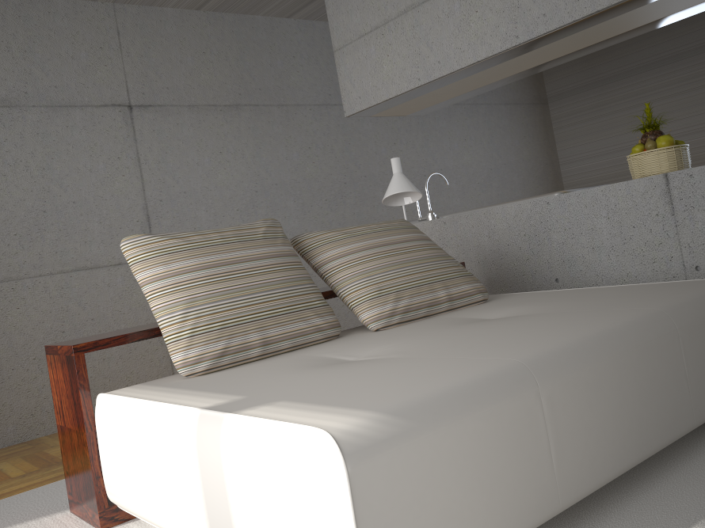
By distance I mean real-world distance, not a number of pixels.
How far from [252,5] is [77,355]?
4158 millimetres

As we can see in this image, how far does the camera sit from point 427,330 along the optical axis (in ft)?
9.43

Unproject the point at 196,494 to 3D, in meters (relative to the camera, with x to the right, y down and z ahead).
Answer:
(-0.45, 0.66, 2.05)

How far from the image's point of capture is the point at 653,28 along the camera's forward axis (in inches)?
172

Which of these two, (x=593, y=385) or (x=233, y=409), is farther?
(x=593, y=385)

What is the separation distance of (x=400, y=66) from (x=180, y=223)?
214cm

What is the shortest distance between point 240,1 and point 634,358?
4.77m

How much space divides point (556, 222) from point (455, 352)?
2.24 meters

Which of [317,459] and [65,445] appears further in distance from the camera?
[65,445]

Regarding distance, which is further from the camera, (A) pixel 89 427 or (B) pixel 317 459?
(A) pixel 89 427

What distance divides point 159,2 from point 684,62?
5.48 m

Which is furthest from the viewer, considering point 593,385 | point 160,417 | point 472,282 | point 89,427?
point 472,282

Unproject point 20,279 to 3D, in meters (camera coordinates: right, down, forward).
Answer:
(-2.30, 0.11, 4.84)

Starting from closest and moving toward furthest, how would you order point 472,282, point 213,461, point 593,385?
point 213,461
point 593,385
point 472,282

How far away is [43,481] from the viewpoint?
3.64 m

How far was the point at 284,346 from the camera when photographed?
9.55ft

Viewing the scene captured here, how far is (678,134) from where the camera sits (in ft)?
25.0

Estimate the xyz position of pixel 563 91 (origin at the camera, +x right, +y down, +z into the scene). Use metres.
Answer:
(2.63, -2.15, 8.63)

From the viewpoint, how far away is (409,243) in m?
3.54

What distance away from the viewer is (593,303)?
2816mm

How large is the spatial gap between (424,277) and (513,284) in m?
1.37

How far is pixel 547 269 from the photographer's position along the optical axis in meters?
4.32

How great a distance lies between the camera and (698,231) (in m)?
3.57
